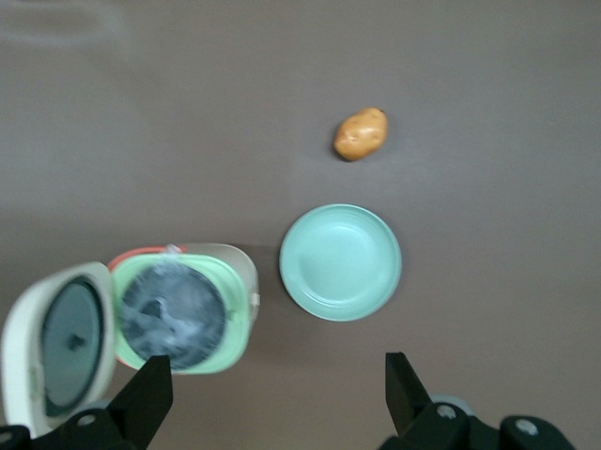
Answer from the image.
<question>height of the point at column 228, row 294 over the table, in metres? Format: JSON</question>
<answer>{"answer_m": 0.175}</answer>
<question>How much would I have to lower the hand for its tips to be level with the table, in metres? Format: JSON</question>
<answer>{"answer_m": 0.476}</answer>
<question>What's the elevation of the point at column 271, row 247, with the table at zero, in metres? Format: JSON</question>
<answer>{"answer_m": 0.000}</answer>
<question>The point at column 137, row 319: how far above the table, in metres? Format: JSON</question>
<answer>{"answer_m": 0.187}</answer>
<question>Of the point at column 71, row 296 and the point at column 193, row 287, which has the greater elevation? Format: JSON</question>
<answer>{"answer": "point at column 71, row 296"}</answer>
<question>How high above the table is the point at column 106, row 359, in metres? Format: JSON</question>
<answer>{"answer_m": 0.196}</answer>
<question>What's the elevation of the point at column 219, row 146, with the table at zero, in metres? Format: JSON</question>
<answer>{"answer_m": 0.000}</answer>
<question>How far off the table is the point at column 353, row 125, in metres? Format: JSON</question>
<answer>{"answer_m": 0.046}</answer>
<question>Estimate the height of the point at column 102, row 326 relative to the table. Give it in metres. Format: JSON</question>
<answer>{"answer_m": 0.197}</answer>
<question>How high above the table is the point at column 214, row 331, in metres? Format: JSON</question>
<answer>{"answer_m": 0.184}</answer>
